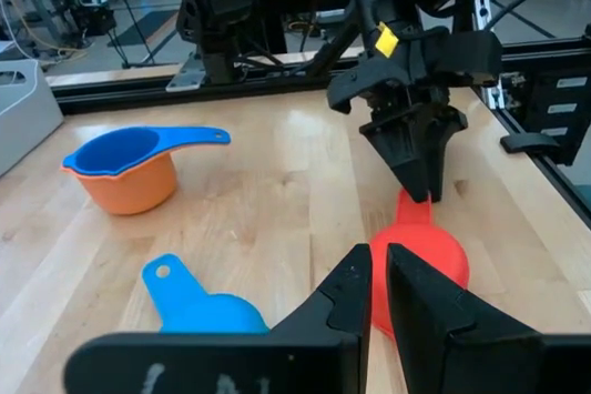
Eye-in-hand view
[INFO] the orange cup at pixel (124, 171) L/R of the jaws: Left
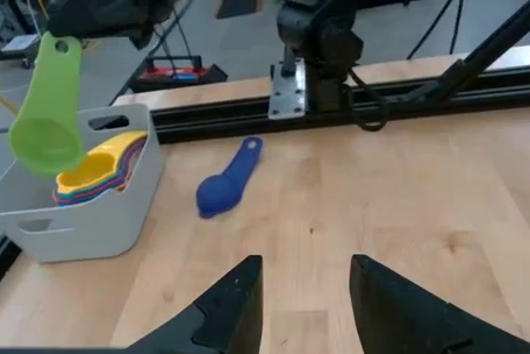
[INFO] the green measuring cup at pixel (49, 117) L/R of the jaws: Left
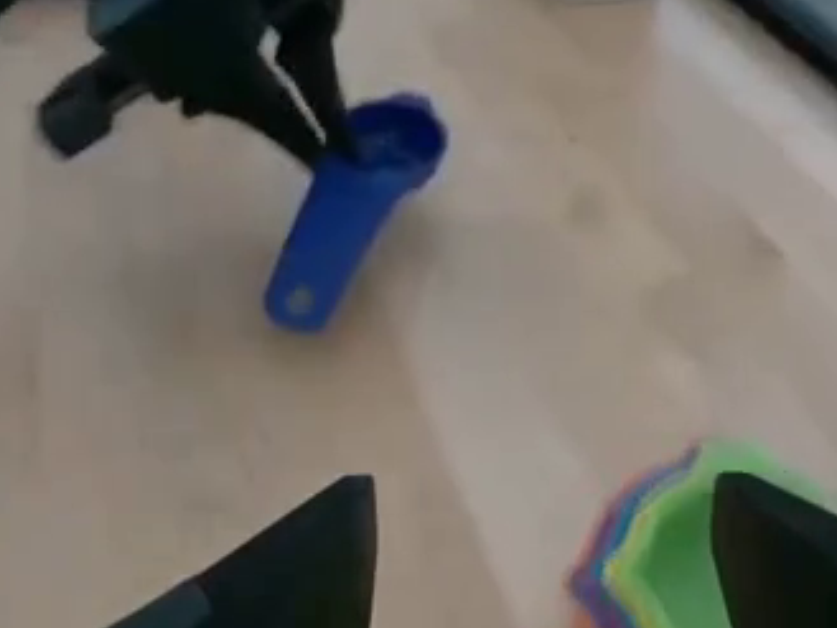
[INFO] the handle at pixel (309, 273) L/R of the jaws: Left
